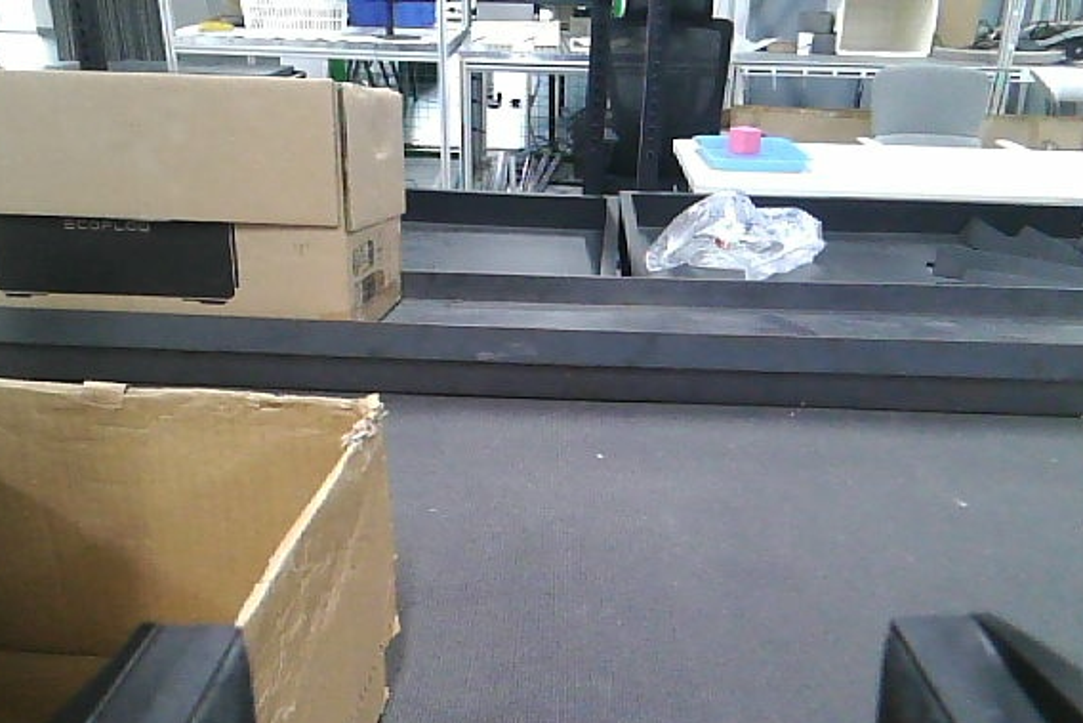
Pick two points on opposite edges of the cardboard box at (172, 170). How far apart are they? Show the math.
Real size ~ 22.8 cm
Edge pixels: (167, 310), (177, 76)
Apparent size = sqrt((177 - 167)**2 + (310 - 76)**2) = 234 px
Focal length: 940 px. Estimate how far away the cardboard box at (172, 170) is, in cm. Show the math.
Depth = focal length * real size / apparent size = 940 * 22.8 / 234 = 91.6 cm
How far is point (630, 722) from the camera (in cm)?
55.5
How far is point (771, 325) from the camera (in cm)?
117.3
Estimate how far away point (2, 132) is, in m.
0.856
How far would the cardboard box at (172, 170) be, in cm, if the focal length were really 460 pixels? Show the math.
Depth = focal length * real size / apparent size = 460 * 22.8 / 234 = 44.8 cm
